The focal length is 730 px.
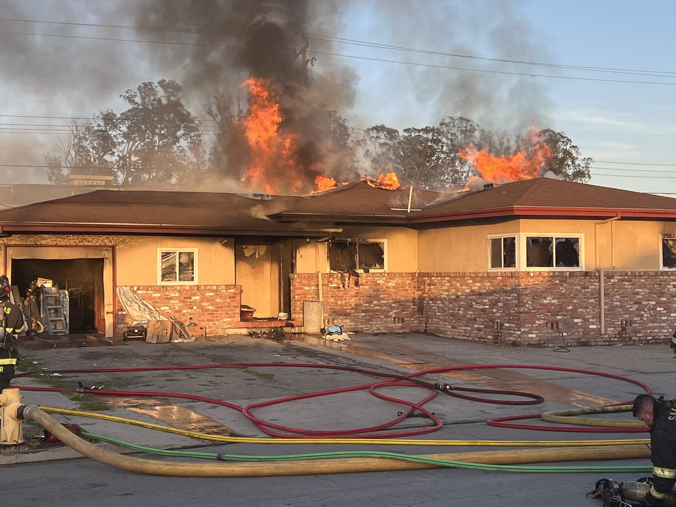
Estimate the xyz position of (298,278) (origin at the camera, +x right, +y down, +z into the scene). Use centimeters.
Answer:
(-103, 65, 1928)

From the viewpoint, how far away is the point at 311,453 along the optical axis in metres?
6.89

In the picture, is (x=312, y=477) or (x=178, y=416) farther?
(x=178, y=416)

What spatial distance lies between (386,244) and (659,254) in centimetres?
700

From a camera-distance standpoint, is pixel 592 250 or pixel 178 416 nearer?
pixel 178 416

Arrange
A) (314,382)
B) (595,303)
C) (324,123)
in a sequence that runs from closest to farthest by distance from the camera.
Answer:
(314,382) → (595,303) → (324,123)

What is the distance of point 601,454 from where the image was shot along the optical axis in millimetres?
6621

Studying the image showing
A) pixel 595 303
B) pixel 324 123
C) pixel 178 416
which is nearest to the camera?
pixel 178 416

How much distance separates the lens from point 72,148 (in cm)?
5731

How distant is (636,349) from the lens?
16.8 metres

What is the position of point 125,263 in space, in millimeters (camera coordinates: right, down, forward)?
(-5189, 255, 17875)

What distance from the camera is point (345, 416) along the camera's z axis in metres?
9.27

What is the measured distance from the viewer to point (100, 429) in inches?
320

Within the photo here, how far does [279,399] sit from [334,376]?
8.08ft

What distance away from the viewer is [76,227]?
55.2 feet

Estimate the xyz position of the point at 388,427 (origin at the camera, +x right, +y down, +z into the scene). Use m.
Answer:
(0.59, 2.03, 8.50)

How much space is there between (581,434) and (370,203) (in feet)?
43.0

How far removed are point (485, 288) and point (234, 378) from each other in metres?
7.86

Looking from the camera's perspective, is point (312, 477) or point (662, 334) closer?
point (312, 477)

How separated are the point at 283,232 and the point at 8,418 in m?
11.5

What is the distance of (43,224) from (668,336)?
15193 millimetres

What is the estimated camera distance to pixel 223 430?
843 cm

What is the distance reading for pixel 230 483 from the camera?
6203 millimetres
